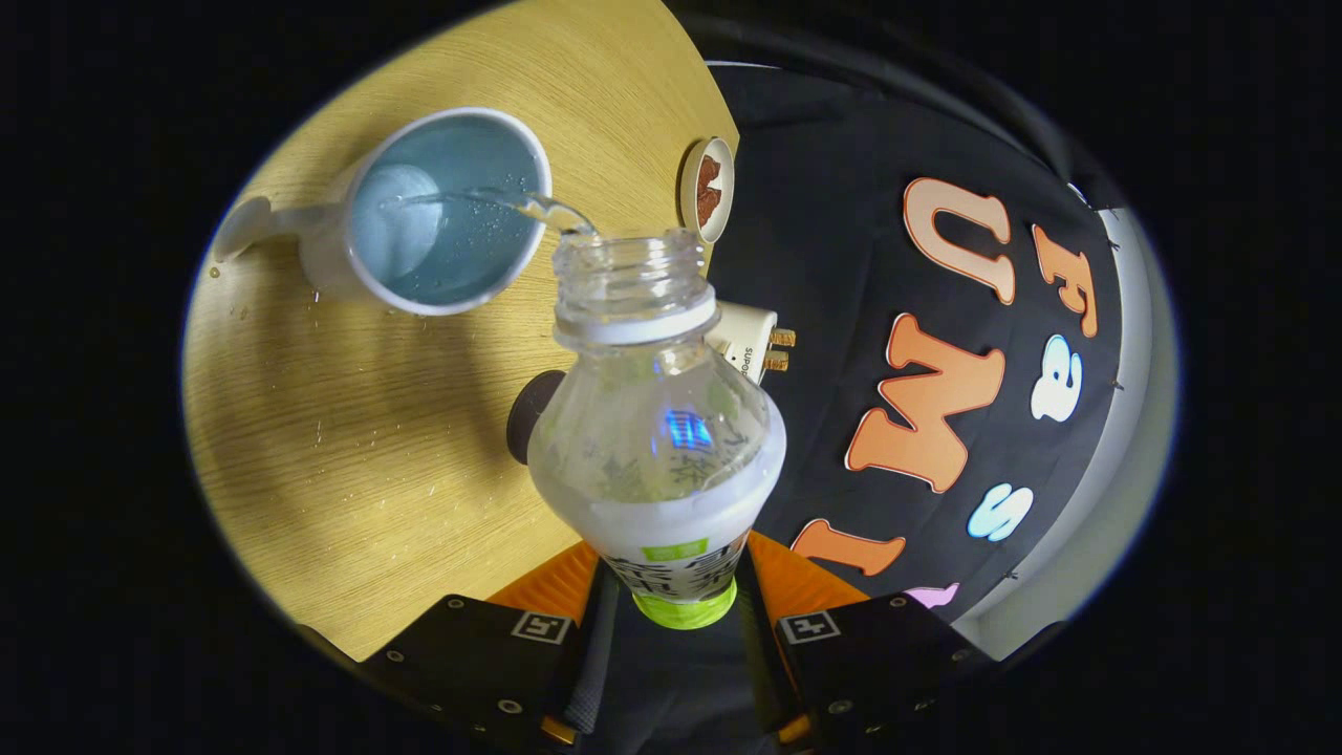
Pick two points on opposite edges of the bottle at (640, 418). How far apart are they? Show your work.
Physical size ≈ 6.0 cm
Endpoints: (546, 404), (785, 440)
Size in the image = √((785 - 546)² + (440 - 404)²) = 242 px
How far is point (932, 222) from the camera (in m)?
0.49
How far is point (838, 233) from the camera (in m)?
0.57
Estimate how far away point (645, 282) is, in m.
0.06
